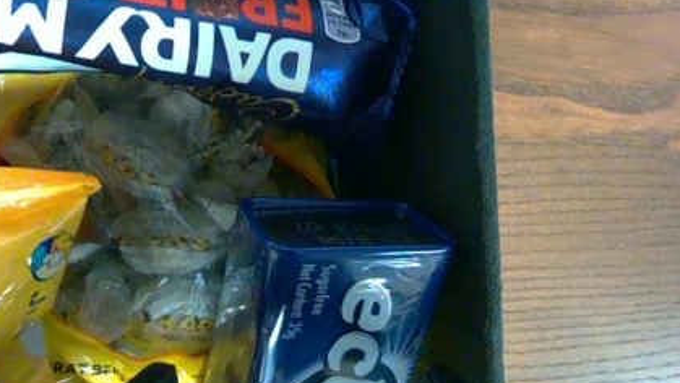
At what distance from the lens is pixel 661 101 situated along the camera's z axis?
21.9 centimetres

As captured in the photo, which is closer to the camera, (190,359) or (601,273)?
(190,359)

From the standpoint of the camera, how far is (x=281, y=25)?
98mm

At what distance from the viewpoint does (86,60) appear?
0.276ft

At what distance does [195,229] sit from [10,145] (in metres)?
0.044

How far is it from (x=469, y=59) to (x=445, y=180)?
2.4cm

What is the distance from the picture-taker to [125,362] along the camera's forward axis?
4.01 inches

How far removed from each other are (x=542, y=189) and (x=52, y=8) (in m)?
0.170

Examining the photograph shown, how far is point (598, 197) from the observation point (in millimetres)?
208

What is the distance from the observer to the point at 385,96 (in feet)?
0.377

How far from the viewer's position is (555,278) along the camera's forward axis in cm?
20.1

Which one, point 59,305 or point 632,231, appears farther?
point 632,231

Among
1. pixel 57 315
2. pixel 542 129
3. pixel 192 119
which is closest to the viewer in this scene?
pixel 57 315

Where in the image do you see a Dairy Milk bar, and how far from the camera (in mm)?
(96, 18), 83 mm

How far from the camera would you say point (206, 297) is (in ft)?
0.349

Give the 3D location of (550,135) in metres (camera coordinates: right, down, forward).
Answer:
(0.076, -0.020, 0.200)

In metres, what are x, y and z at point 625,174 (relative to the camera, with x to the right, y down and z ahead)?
(0.110, -0.006, 0.213)

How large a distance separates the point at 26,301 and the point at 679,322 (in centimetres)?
23.9

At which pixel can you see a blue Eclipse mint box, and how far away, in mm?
(323,343), 93 mm
